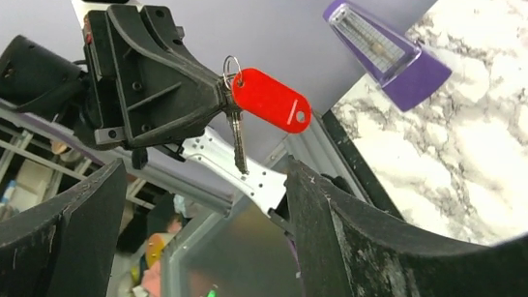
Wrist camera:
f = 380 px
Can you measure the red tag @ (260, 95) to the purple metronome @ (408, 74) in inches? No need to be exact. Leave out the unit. 18
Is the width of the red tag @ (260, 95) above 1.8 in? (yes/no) no
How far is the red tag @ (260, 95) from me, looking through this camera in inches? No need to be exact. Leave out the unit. 7
